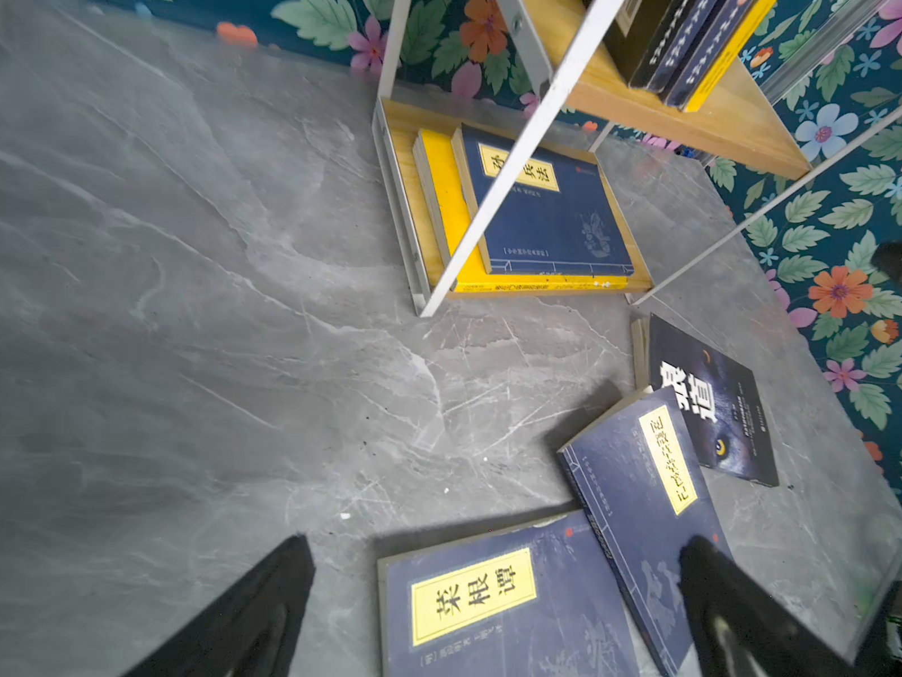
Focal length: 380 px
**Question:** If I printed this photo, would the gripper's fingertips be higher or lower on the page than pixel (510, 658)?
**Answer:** Higher.

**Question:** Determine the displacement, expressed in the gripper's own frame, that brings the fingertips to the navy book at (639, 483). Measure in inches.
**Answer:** 4.8 in right, then 6.8 in down, then 7.3 in forward.

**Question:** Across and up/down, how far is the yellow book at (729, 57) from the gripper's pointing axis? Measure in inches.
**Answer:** 4.7 in right, then 4.8 in up.

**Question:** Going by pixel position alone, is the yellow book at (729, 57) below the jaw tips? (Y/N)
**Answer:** N.

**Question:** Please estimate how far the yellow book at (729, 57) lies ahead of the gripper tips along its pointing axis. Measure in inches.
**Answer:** ~6.9 in.

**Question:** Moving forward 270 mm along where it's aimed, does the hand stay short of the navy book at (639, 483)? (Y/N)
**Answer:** N.

